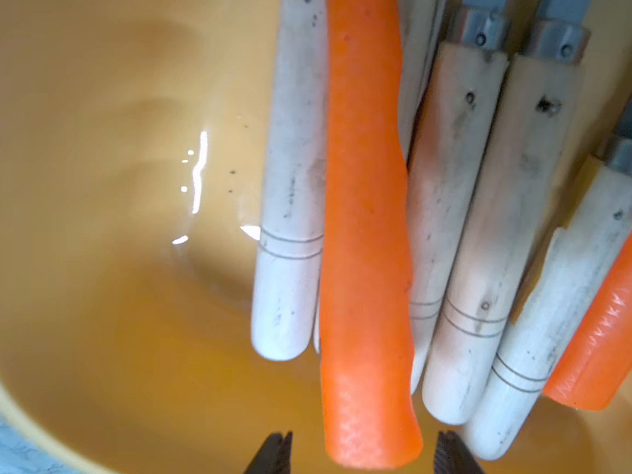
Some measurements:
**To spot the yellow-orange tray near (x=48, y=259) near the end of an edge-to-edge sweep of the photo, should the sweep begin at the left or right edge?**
Right.

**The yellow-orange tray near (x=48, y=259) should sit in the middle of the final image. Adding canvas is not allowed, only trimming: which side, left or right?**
Right.

